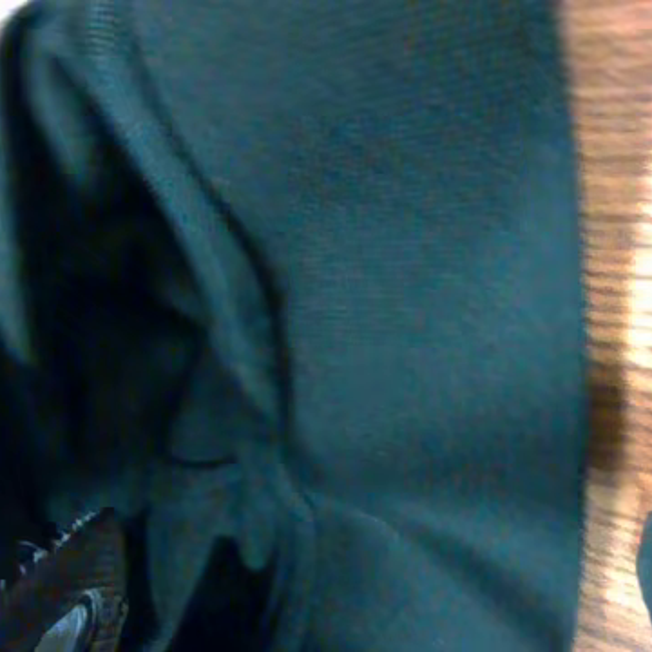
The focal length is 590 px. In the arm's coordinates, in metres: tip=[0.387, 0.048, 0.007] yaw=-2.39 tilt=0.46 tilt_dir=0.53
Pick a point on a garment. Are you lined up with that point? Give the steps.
Garment: at (205, 299)
Spot straight below the gripper: (434, 488)
Offset right in the image ≈ -0.044 m
Offset up in the image ≈ 0.032 m
Image right, in the arm's axes = (cos(yaw), sin(yaw)) = (cos(-2.39), sin(-2.39)) = (-0.731, -0.683)
Image up, in the arm's axes = (-sin(yaw), cos(yaw)) = (0.683, -0.731)
Move = offset right × image right + offset up × image up = -0.044 × (-0.731, -0.683) + 0.032 × (0.683, -0.731) = (0.054, 0.007) m
New position = tip + move = (0.387, 0.048) + (0.054, 0.007) = (0.441, 0.055) m
Distance to move = √(0.054² + 0.007²) = 0.054 m
Lined up (within 0.02 m)? 0.054 ≥ 0.02, so no
